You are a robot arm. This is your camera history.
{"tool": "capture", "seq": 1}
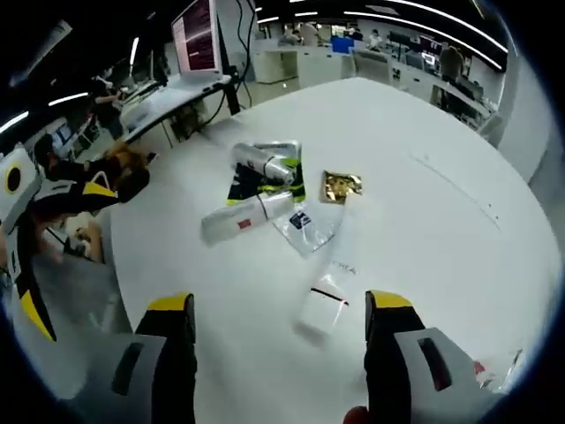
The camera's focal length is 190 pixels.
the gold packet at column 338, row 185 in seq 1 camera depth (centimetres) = 27.4
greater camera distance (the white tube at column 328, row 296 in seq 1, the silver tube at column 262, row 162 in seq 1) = silver tube
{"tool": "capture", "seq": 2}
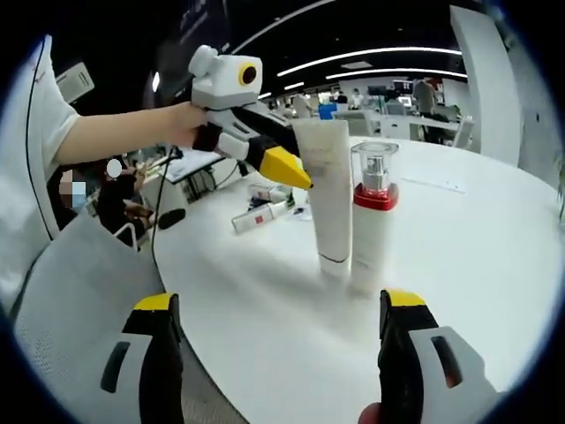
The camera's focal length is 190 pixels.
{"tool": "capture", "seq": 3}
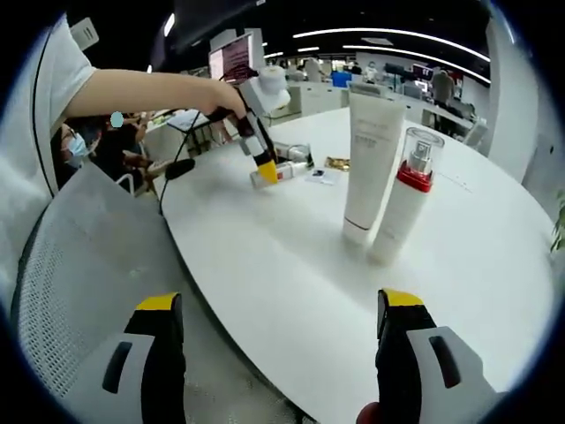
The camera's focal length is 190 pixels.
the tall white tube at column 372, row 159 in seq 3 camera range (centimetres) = 17.0
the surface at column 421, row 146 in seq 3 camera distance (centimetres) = 12.1
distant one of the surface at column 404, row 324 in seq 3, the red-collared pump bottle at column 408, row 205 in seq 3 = red-collared pump bottle at column 408, row 205 in seq 3
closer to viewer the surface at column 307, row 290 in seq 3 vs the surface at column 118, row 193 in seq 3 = surface at column 307, row 290 in seq 3
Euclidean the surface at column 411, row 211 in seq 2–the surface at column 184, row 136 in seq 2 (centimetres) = 41.1
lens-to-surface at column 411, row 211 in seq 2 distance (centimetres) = 30.5
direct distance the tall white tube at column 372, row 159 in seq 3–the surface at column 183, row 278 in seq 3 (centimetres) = 29.5
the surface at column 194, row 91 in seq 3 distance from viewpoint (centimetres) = 21.8
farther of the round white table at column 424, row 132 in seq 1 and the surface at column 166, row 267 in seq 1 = round white table at column 424, row 132 in seq 1
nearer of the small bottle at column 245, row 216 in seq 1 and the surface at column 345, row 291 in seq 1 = surface at column 345, row 291 in seq 1
